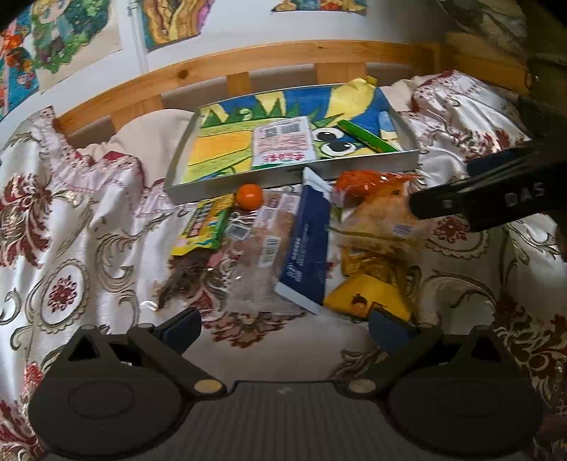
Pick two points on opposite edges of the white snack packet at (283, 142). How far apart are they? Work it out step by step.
Real size ≈ 9.5 cm
Endpoints: (252, 147), (312, 138)
Size in pixels = √((312 − 252)² + (147 − 138)²) = 61 px
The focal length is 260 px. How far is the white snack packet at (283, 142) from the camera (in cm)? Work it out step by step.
Depth = focal length × real size ÷ size in pixels = 260 × 9.5 ÷ 61 = 40.5 cm
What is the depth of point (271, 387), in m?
0.060
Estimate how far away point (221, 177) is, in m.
0.320
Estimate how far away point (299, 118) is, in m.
0.408
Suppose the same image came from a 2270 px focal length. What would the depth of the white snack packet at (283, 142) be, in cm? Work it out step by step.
Depth = focal length × real size ÷ size in pixels = 2270 × 9.5 ÷ 61 = 353.5 cm
